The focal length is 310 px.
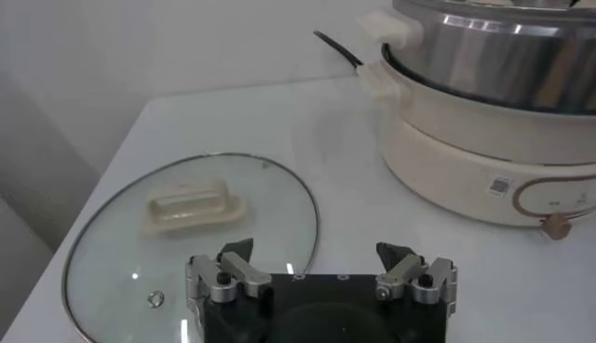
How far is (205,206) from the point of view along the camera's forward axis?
13.26 inches

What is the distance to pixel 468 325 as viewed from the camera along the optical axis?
26.9 centimetres

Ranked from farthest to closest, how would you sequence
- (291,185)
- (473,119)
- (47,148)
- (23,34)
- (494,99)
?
1. (47,148)
2. (23,34)
3. (291,185)
4. (473,119)
5. (494,99)

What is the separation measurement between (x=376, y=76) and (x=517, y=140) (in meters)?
0.16

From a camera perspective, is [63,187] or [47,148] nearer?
[47,148]

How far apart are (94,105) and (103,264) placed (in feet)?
1.47

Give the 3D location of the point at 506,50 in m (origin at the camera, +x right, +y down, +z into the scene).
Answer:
(0.165, -0.097, 0.242)

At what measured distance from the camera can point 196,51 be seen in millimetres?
598

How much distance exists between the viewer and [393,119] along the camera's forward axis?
37.8 centimetres

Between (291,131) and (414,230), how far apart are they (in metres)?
0.26

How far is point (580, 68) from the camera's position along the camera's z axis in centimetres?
22.8

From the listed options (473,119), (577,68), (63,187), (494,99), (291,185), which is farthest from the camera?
(63,187)

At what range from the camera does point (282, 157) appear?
0.47 metres

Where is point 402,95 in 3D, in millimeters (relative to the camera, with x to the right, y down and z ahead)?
(111, -83, 329)

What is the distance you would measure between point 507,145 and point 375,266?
0.565 ft

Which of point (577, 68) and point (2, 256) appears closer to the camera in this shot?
point (577, 68)

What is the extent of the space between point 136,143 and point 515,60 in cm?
52.6

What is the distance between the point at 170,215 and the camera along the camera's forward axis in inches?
13.21

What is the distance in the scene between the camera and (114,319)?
0.28 m

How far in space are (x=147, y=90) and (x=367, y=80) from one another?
0.48m

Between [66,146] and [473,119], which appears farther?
[66,146]

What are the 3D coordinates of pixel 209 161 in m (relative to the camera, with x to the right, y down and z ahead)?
(-0.133, -0.016, 0.455)

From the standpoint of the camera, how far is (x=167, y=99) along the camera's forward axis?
2.076 ft
